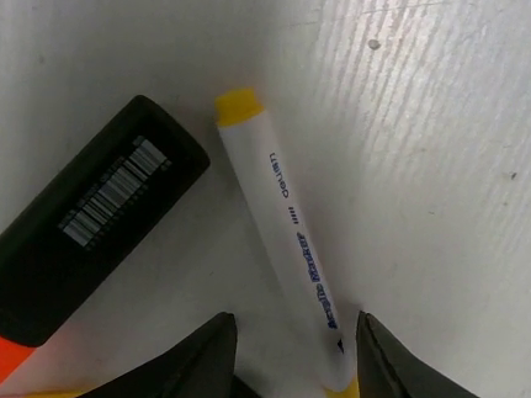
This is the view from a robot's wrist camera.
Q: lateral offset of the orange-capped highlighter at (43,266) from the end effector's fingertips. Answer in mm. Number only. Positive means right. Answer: -63
